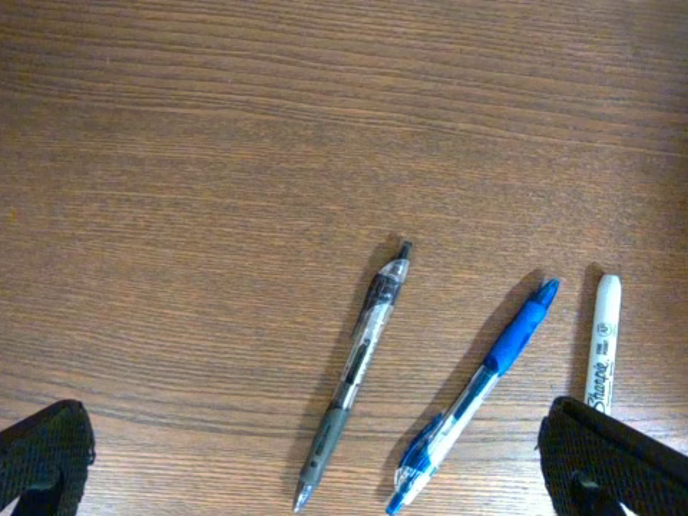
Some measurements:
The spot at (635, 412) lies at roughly 24.9 cm from the camera.
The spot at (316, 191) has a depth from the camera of 24.1 cm.
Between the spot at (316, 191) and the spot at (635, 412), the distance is 20.4 cm.
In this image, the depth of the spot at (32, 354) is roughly 22.6 cm.
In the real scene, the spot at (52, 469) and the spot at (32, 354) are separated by 18.1 cm, point to point.
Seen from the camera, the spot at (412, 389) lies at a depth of 24.0 cm.
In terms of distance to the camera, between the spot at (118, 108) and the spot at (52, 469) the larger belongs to the spot at (118, 108).
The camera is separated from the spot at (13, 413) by 22.4 cm.
